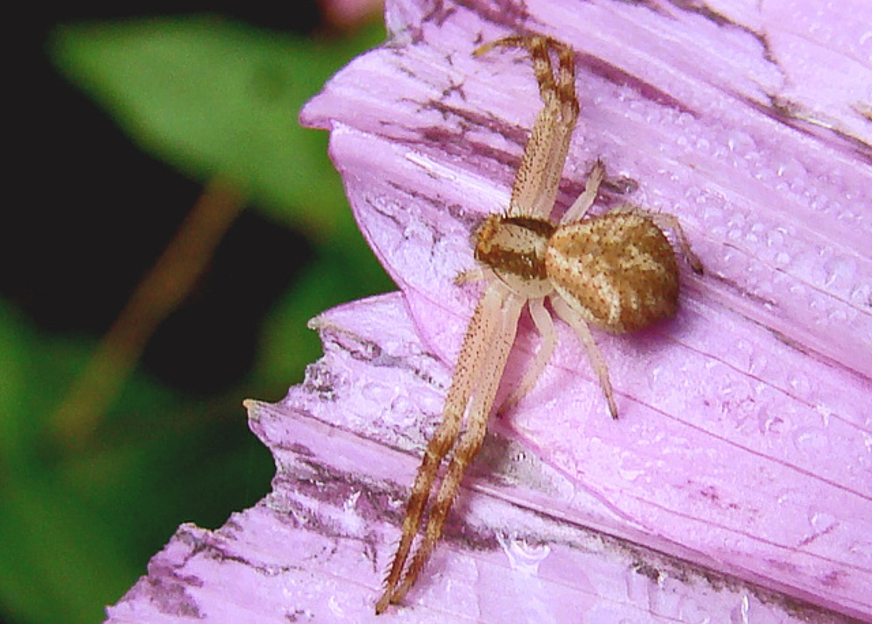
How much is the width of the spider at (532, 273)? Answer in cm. 0.6
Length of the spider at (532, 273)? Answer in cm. 2.0
